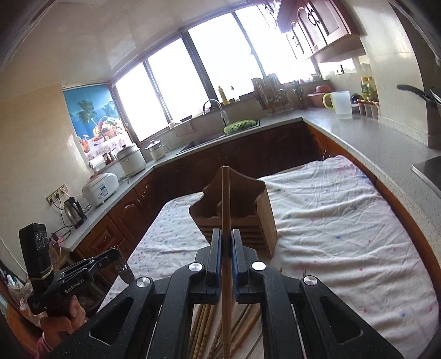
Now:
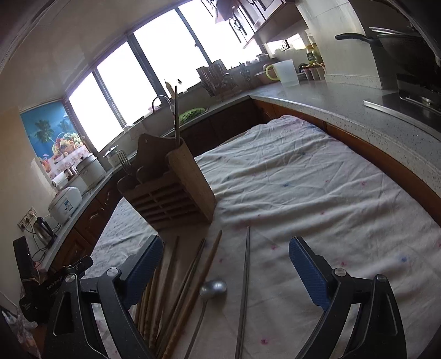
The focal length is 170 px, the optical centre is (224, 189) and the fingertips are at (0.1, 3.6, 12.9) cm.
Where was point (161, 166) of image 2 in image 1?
[243, 206]
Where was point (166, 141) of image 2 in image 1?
[248, 181]
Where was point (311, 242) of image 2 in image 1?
[348, 291]
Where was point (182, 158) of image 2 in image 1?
[263, 203]
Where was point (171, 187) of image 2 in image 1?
[249, 228]
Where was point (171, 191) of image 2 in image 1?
[248, 230]
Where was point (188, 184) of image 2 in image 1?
[265, 226]
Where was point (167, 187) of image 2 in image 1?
[246, 227]
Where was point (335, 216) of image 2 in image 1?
[369, 274]
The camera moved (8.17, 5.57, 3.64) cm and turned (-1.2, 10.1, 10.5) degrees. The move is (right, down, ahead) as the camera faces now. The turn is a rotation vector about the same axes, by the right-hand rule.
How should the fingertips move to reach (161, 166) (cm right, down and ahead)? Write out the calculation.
Match in image 1: (243, 206)
Lens distortion: too large to triangulate
Depth ≈ 26.5 cm
Right of the camera ≈ -10.3 cm
Down from the camera ≈ -3.7 cm
Offset = (right, down, depth) − fingertips = (-10.3, -3.7, 26.5) − (0.1, 3.6, 12.9) = (-10.4, -7.3, 13.6) cm
If I closed now, would that point be between the fingertips? no
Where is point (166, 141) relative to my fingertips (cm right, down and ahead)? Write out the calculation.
Match in image 1: (248, 181)
Lens distortion: too large to triangulate
Depth ≈ 26.1 cm
Right of the camera ≈ -9.4 cm
Down from the camera ≈ -7.8 cm
Offset = (right, down, depth) − fingertips = (-9.4, -7.8, 26.1) − (0.1, 3.6, 12.9) = (-9.5, -11.4, 13.2) cm
If I closed now, would that point be between the fingertips? no
